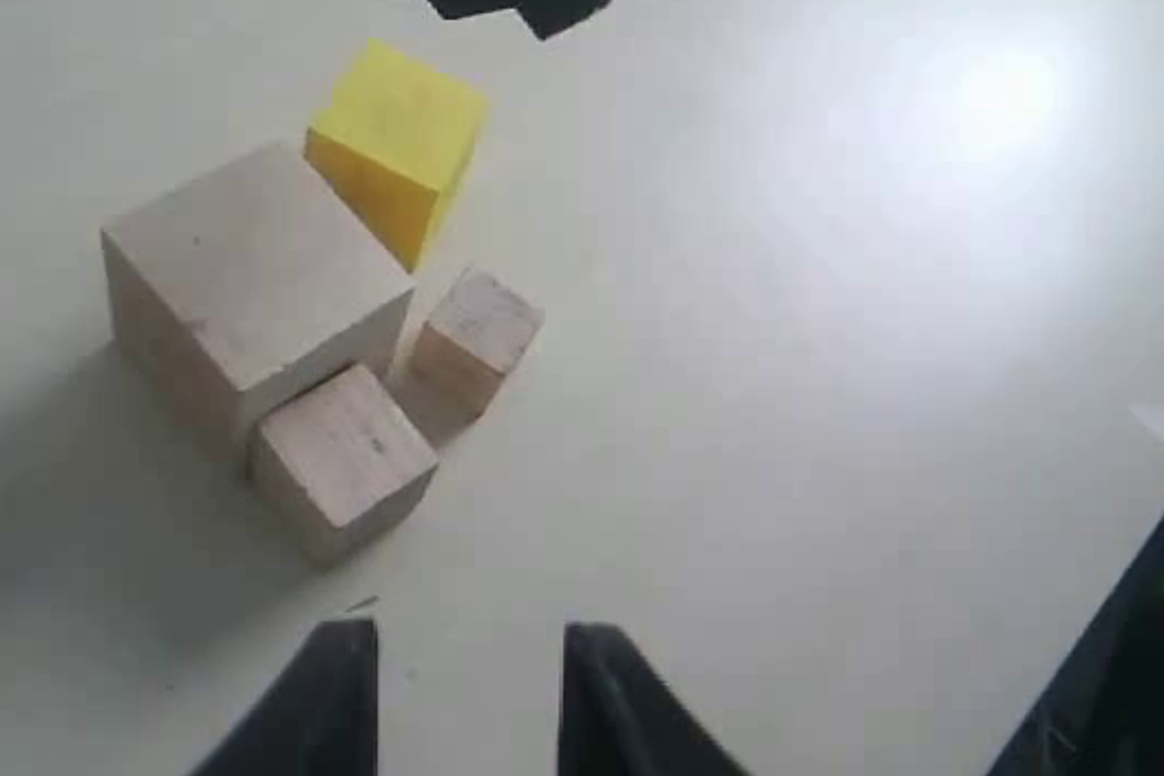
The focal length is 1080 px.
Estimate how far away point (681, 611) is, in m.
0.454
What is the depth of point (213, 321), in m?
0.375
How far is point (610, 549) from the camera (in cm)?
45.9
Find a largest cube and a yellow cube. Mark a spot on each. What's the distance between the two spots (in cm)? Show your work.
Largest cube: pixel (250, 286), depth ≈ 38.4 cm
Yellow cube: pixel (398, 129), depth ≈ 45.4 cm
Offset across the image ≈ 8.8 cm
Depth offset = 45.4 - 38.4 = 7.0 cm
Total distance = √(offset across the image² + depth offset²) = √(8.8² + 7.0²) = 11.2 cm
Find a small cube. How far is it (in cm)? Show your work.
Pixel: (345, 467)
Edge pixels: (292, 400), (389, 526)
Size in pixels = √((389 - 292)² + (526 - 400)²) = 159 px
Real size ≈ 6.4 cm
Depth = focal length × real size / size in pixels = 1080 × 6.4 / 159 = 43.5 cm
